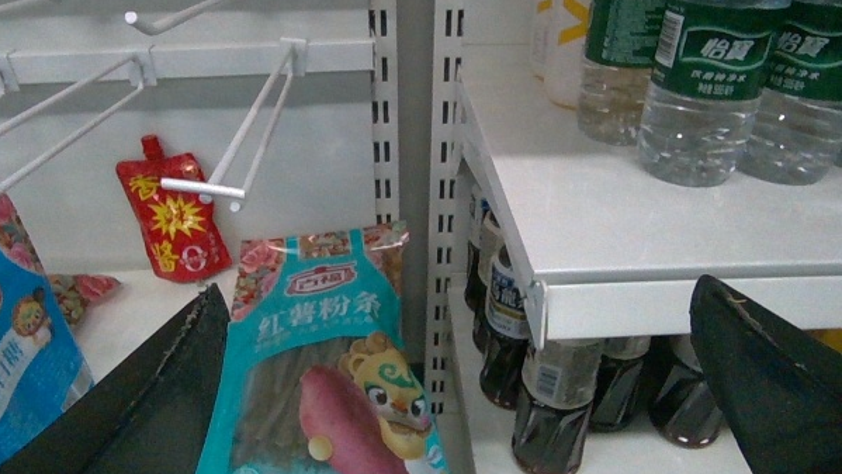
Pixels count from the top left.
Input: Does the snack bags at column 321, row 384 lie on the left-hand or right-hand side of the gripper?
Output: left
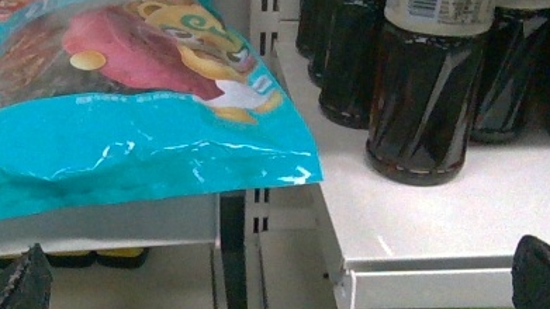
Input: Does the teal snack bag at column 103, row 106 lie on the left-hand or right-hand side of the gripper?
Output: left
